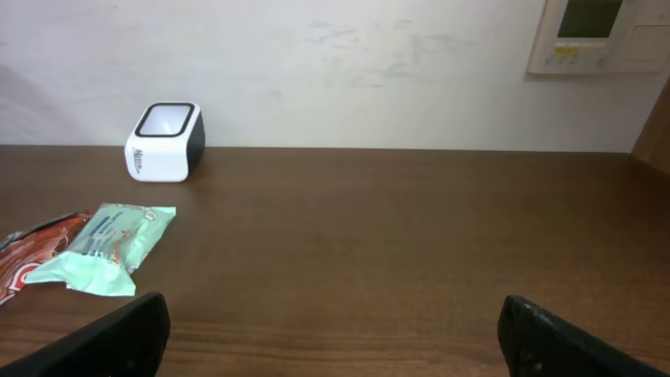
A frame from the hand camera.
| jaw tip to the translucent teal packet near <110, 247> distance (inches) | 12 |
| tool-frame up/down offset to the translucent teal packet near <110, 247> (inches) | 4 down |
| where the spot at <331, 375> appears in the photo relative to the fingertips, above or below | below |
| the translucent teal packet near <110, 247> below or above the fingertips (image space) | above |
